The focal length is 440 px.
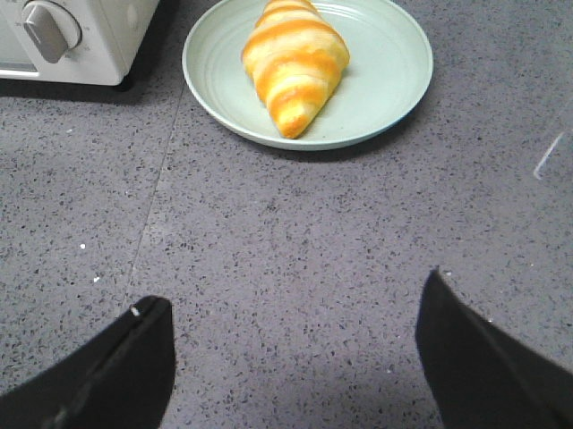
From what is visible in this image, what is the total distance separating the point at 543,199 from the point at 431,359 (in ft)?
0.820

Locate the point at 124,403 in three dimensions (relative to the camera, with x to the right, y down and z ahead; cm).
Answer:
(-3.1, 3.9, 8.7)

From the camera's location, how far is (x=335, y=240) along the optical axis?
0.290 m

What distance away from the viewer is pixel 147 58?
390mm

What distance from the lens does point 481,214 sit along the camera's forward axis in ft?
0.981

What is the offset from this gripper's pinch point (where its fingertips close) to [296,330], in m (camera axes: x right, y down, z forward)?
(0.005, 0.042, 0.141)

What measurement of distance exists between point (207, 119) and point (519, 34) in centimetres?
29.4

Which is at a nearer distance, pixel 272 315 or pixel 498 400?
pixel 498 400

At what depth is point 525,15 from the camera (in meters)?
0.420

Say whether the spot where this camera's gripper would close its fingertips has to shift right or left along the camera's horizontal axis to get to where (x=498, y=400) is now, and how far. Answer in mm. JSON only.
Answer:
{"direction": "right", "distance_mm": 33}

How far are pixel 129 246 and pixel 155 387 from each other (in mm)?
199

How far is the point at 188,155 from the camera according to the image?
1.085 feet

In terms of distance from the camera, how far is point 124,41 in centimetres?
32.3

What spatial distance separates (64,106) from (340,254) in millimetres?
252

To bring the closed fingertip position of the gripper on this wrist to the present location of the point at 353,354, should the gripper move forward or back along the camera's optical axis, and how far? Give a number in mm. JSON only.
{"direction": "forward", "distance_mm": 133}

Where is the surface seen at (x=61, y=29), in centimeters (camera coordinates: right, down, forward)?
(-14.4, -11.3, 28.8)

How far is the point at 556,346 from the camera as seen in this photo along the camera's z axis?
0.823 ft

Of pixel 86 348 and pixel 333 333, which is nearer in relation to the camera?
pixel 86 348

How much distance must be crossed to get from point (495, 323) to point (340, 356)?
93 millimetres

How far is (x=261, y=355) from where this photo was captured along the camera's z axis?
9.84 inches

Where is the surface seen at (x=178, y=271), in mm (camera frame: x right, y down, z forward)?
(-66, 42, 279)

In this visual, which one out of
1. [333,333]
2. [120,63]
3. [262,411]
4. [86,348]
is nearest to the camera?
[86,348]

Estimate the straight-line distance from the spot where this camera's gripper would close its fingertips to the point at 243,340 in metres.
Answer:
0.148

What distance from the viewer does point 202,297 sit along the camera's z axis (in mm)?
269

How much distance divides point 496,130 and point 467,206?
0.079 metres

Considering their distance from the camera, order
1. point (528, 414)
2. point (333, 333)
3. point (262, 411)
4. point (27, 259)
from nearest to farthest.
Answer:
point (528, 414) → point (262, 411) → point (333, 333) → point (27, 259)
